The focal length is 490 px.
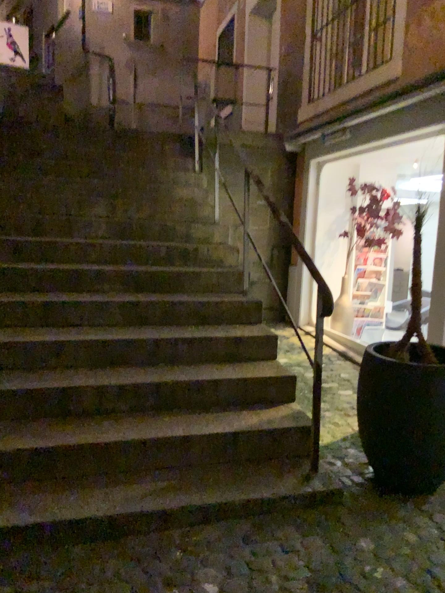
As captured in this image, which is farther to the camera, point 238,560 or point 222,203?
point 222,203

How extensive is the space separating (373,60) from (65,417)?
12.4ft

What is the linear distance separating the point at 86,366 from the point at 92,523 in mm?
900

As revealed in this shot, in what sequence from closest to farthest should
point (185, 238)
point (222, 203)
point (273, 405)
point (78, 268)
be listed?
point (273, 405) → point (78, 268) → point (185, 238) → point (222, 203)

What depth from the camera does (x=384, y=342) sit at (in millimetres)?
2502

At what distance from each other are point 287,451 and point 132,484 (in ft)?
2.63

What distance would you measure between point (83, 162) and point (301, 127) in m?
2.18

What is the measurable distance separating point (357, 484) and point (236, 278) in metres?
1.74

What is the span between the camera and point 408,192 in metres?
2.38

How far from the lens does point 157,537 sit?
79.1 inches

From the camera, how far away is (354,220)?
4652 millimetres

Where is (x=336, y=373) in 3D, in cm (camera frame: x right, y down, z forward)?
(92, 67, 394)

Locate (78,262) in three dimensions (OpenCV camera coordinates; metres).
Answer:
(-1.02, -0.20, 3.50)

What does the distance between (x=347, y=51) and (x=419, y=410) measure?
3.58 metres

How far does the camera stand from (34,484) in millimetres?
2133

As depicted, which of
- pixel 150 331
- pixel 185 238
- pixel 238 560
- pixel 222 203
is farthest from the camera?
pixel 222 203

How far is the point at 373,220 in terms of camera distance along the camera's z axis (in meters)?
4.55

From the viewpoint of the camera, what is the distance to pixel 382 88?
3.68m

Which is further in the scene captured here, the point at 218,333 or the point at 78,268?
the point at 78,268

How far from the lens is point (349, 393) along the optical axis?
3570 mm

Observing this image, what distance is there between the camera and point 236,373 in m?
2.84

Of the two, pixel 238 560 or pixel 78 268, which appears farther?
pixel 78 268

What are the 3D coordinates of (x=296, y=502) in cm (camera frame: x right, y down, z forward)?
(34, 96, 222)
